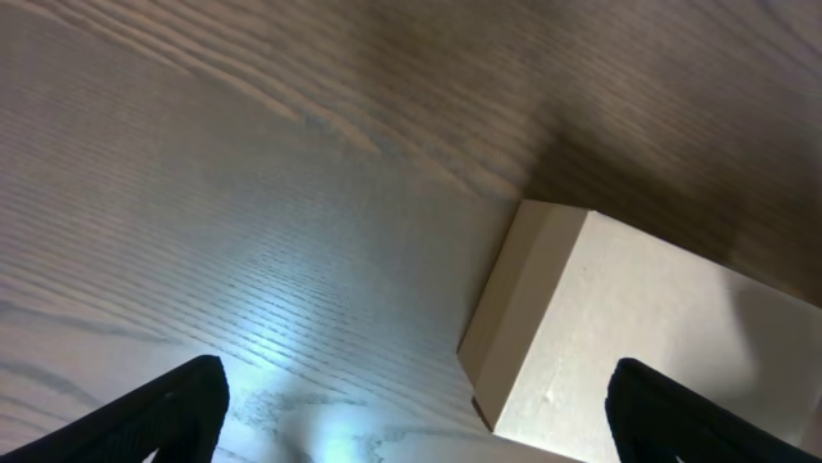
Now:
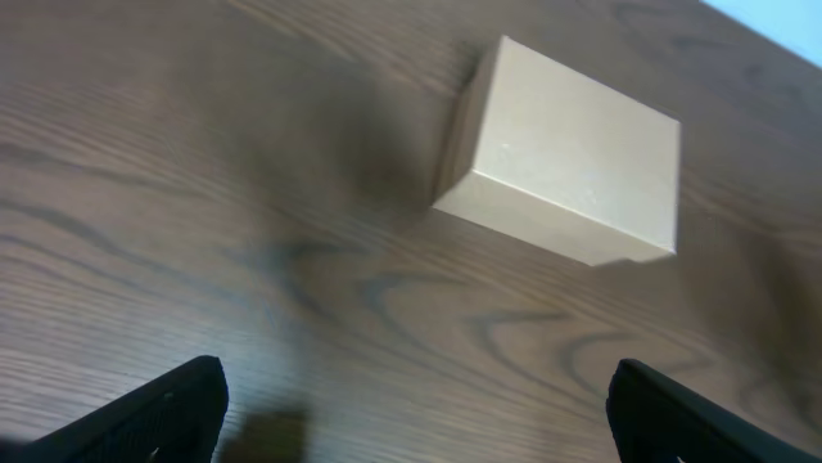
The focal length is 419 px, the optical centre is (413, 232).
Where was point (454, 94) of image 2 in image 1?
[516, 195]
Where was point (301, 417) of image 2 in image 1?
out of view
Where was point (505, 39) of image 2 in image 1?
[589, 215]
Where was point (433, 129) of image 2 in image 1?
[477, 248]
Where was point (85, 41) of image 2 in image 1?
[28, 151]
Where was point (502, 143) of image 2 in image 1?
[546, 391]
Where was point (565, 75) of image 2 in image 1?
[680, 269]
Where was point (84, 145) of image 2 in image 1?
[49, 289]
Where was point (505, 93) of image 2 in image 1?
[569, 312]
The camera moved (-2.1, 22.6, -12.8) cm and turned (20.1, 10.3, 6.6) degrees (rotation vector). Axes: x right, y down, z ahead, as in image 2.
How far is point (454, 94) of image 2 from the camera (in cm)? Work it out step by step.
Match in image 1: (516, 195)
Lens distortion: small
Without the rotation = (516, 195) rotated by (-20.1, -10.3, -6.6) degrees = (444, 336)
Shift in y = 336 - 94 = 242 px
Pixels from centre = 336 - 232 = 104 px
Depth = (focal length * move down - pixels from centre * move ahead) / shift = (419 * 22.6 - 104 * (-12.8)) / 242 = (9469.4 - (-1331.2)) / 242 = 10800.6 / 242 = 44.6 cm
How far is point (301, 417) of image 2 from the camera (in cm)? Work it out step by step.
Match in image 1: out of view, so can't triangulate
Depth by eye ~ 33.3 cm
